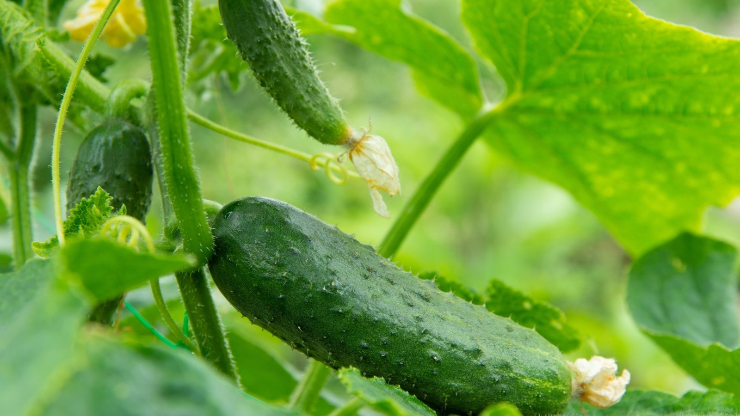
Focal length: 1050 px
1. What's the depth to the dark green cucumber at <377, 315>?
11.5 inches
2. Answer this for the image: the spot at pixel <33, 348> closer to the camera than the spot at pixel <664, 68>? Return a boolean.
true
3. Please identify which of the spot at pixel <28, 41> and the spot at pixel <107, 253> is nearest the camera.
the spot at pixel <107, 253>
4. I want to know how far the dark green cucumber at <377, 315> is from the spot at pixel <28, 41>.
5.5 inches
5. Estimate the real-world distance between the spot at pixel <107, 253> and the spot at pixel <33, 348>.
1.2 inches
